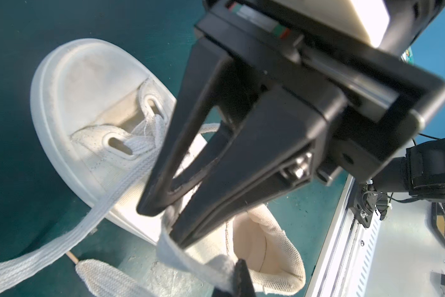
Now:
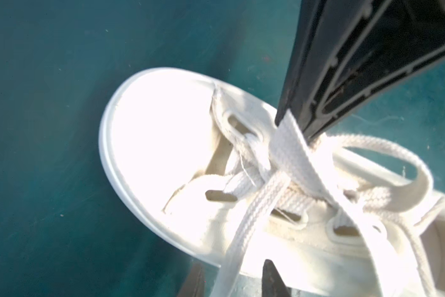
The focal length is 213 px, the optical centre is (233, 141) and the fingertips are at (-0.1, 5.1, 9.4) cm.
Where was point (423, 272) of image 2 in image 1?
[228, 238]
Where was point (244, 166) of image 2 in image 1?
[146, 133]
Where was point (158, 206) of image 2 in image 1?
[67, 131]
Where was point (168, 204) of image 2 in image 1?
[76, 133]
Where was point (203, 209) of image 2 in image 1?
[101, 150]
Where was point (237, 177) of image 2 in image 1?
[137, 138]
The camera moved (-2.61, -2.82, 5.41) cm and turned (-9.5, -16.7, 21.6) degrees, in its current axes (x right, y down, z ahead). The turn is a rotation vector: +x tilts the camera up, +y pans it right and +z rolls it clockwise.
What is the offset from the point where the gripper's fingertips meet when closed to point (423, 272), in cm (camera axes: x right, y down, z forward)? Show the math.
In image 1: (228, 238)
Lens distortion: small
With the camera's turn undone = (228, 238) rotated by (9.5, 16.7, -21.6) degrees = (319, 186)
Shift in x = 319 − 423 = -104 px
Pixels from centre = 319 − 233 = 86 px
Depth = (focal length × move right − pixels from centre × move ahead) ÷ shift = (213 × (-2.61) − 86 × 5.41) ÷ (-104) = (-555.93 − 465.26) ÷ (-104) = -1021.19 ÷ (-104) = 9.8 cm
Right of the camera ≈ 8.8 cm
Down from the camera ≈ 5.6 cm
From the fingertips = (right, down, depth) − fingertips = (8.8, 5.6, 9.8) − (-0.1, 5.1, 9.4) = (8.9, 0.5, 0.4) cm
Between the fingers? no
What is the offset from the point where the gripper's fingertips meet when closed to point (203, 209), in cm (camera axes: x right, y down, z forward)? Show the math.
In image 1: (101, 150)
Lens distortion: small
With the camera's turn undone = (101, 150) rotated by (9.5, 16.7, -21.6) degrees = (180, 148)
Shift in y = 148 − 209 = -61 px
Pixels from centre = 148 − 141 = 7 px
Depth = (focal length × move down − pixels from centre × move ahead) ÷ shift = (213 × (-2.82) − 7 × 5.41) ÷ (-61) = (-600.66 − 37.87) ÷ (-61) = -638.53 ÷ (-61) = 10.5 cm
Right of the camera ≈ -1.4 cm
Down from the camera ≈ 3.1 cm
From the fingertips = (right, down, depth) − fingertips = (-1.4, 3.1, 10.5) − (-0.1, 5.1, 9.4) = (-1.3, -2.0, 1.1) cm
Between the fingers? no
